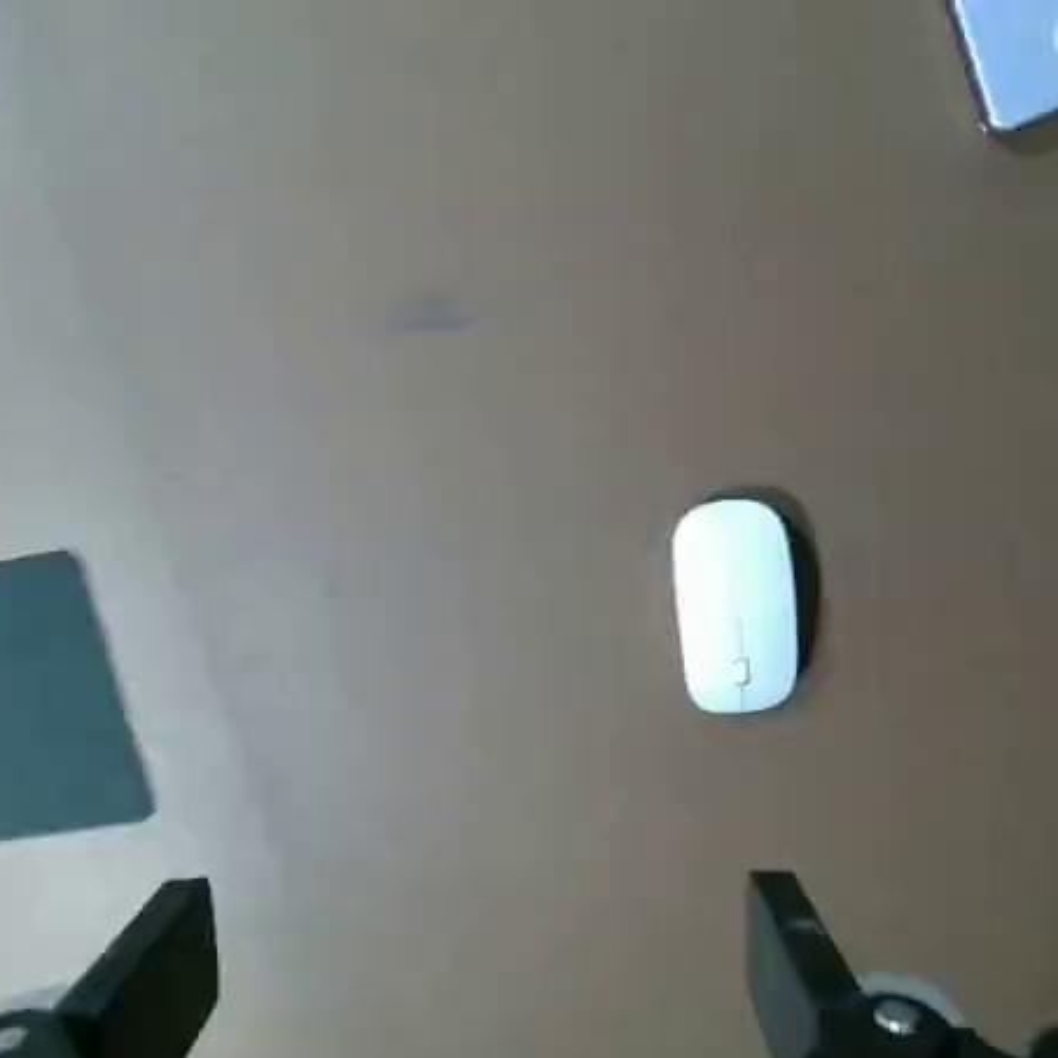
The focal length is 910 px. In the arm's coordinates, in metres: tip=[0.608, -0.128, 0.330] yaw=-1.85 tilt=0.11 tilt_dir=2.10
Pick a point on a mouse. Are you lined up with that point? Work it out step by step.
Mouse: at (736, 601)
Spot straight below the gripper: (570, 548)
Gap right in the picture ≈ 0.083 m
Gap up in the picture ≈ -0.022 m
Picture right, in the arm's axes = (cos(yaw), sin(yaw)) = (cos(-1.85), sin(-1.85)) = (-0.276, -0.961)
Picture up, in the arm's axes = (-sin(yaw), cos(yaw)) = (0.961, -0.276)
Move = gap right * picture right + gap up * picture up = 0.083 * (-0.276, -0.961) + (-0.022) * (0.961, -0.276) = (-0.044, -0.074) m
Target = tip + move = (0.608, -0.128) + (-0.044, -0.074) = (0.564, -0.202) m
Length of the move = sqrt((-0.044)^2 + (-0.074)^2) = 0.086 m
Lined up (within 0.02 m)? 0.086 >= 0.02, so no
